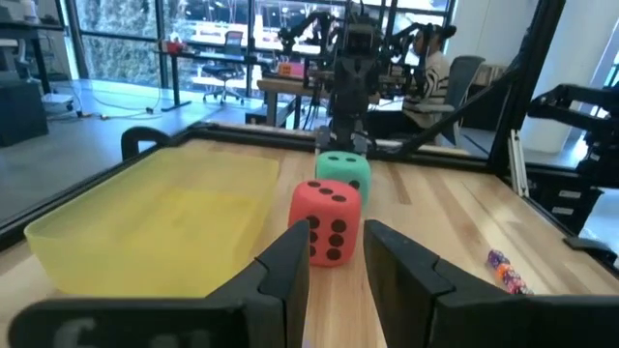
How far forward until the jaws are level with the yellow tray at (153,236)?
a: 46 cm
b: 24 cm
b

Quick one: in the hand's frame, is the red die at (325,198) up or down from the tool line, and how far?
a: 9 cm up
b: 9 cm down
b

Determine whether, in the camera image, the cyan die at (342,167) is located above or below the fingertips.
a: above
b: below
a

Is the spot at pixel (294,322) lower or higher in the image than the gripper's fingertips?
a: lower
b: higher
a

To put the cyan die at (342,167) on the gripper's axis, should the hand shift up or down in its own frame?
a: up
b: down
b

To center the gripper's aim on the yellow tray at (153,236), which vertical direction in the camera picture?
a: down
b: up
a

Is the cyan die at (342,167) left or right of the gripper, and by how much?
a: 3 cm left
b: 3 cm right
b

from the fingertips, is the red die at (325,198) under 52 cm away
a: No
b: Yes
b

